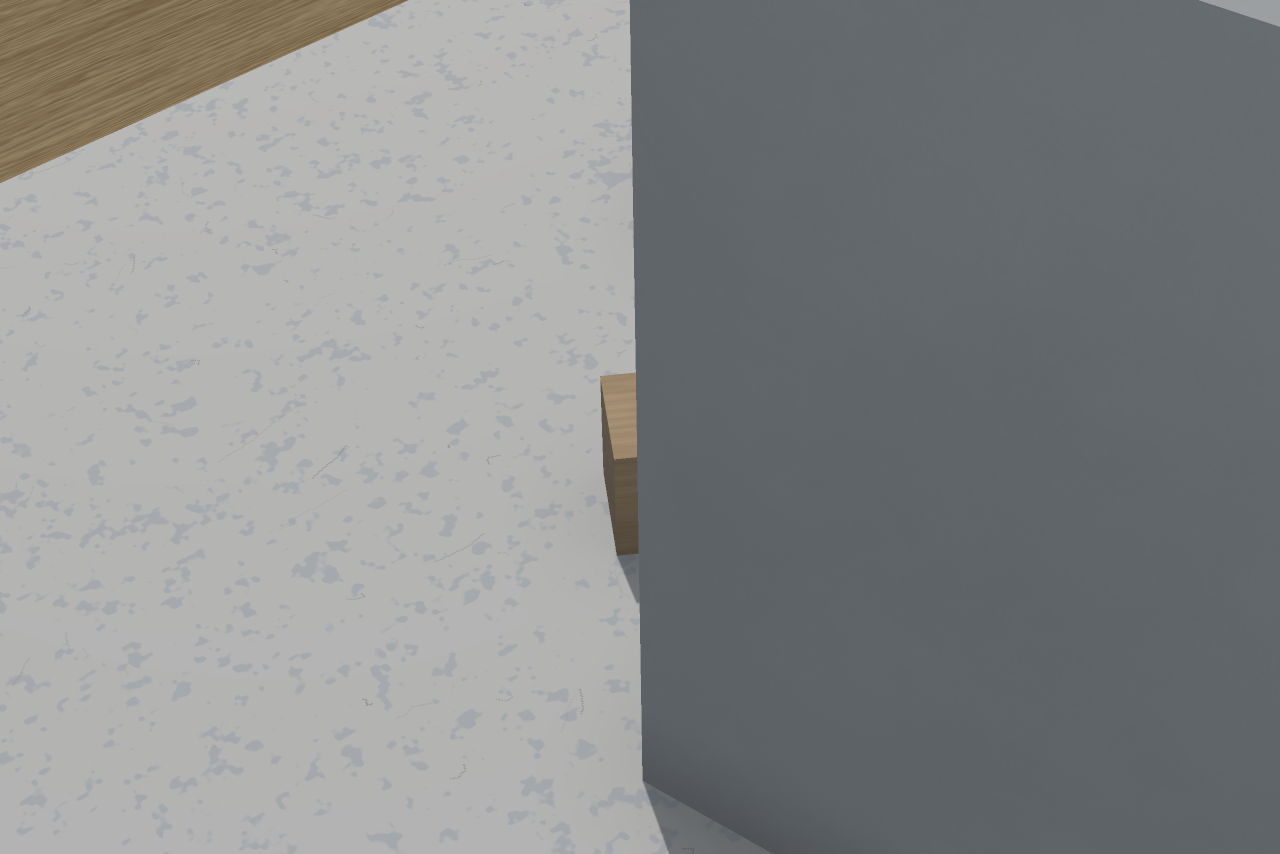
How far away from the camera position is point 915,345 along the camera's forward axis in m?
0.427

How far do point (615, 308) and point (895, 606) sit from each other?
0.964 feet

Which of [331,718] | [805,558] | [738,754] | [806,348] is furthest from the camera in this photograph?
[331,718]

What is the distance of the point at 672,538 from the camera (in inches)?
20.54

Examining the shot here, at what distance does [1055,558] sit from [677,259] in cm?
10.6

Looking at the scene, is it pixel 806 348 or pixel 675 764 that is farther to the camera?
pixel 675 764

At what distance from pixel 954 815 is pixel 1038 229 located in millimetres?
193

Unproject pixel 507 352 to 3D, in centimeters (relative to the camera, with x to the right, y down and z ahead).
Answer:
(-4.8, -2.7, 74.1)

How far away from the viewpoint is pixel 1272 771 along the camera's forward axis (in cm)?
44.3

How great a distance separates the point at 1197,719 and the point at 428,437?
1.095 ft

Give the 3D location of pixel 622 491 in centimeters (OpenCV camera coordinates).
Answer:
(-0.6, 2.1, 64.9)

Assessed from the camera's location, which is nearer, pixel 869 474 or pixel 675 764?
pixel 869 474

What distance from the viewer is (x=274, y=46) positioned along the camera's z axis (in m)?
2.260

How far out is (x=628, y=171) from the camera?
815 mm

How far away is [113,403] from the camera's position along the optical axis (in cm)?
72.4

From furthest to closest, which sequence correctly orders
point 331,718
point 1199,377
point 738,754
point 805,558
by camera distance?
point 331,718 → point 738,754 → point 805,558 → point 1199,377

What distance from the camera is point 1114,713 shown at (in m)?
0.462

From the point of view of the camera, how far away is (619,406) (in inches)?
25.78

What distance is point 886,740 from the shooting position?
1.709ft

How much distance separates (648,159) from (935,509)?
101 millimetres

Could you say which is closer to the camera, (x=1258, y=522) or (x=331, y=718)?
(x=1258, y=522)

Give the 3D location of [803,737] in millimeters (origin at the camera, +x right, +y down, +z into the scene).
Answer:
(44, 83, 542)
